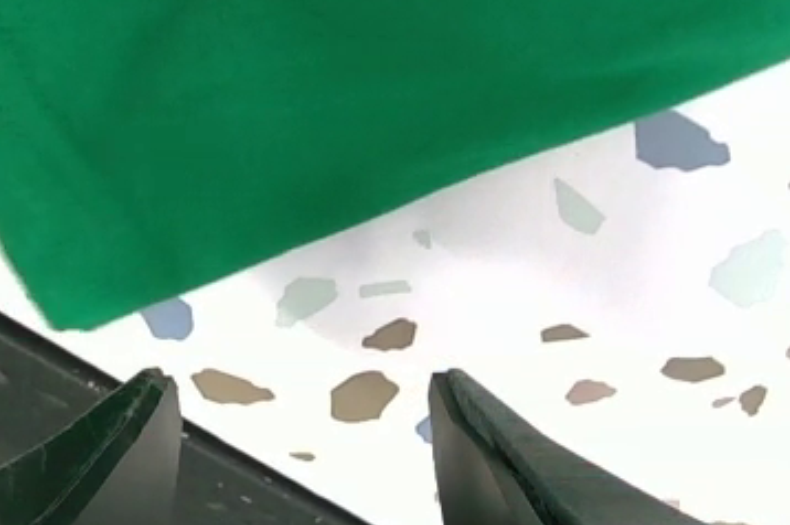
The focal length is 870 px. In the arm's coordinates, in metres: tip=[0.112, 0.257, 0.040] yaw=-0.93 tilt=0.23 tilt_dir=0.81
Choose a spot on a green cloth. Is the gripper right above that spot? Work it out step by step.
Green cloth: at (199, 1)
Going straight down, the gripper lands at: (309, 262)
Error right in the picture ≈ -0.017 m
Error up in the picture ≈ 0.055 m
Picture right, in the arm's axes = (cos(yaw), sin(yaw)) = (cos(-0.93), sin(-0.93)) = (0.598, -0.802)
Picture up, in the arm's axes = (-sin(yaw), cos(yaw)) = (0.802, 0.598)
Move = error right × picture right + error up × picture up = -0.017 × (0.598, -0.802) + 0.055 × (0.802, 0.598) = (0.034, 0.047) m
Target = tip + move = (0.112, 0.257) + (0.034, 0.047) = (0.146, 0.304) m
Distance to move = √(0.034² + 0.047²) = 0.058 m
Lined up (within 0.02 m)? 0.058 ≥ 0.02, so no
